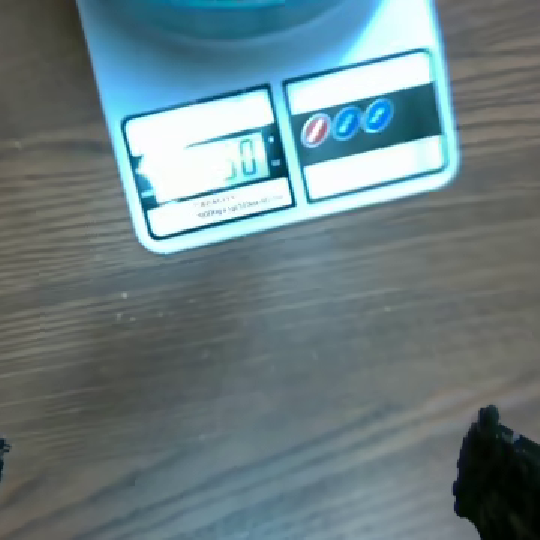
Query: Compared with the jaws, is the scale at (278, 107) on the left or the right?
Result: Easy: right.
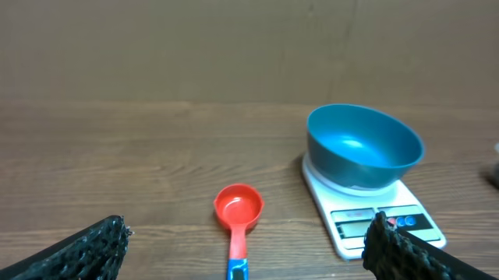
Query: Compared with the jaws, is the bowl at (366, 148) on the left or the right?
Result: Easy: right.
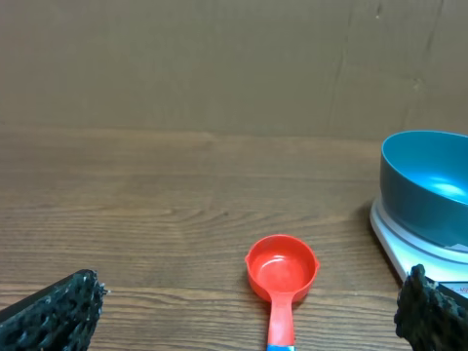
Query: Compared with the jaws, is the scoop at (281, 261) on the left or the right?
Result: Easy: right.
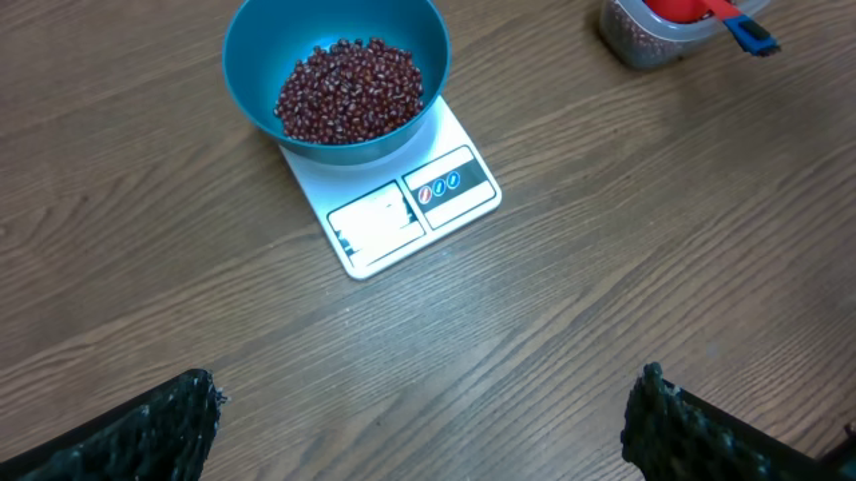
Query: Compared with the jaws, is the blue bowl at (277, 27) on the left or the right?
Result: Easy: left.
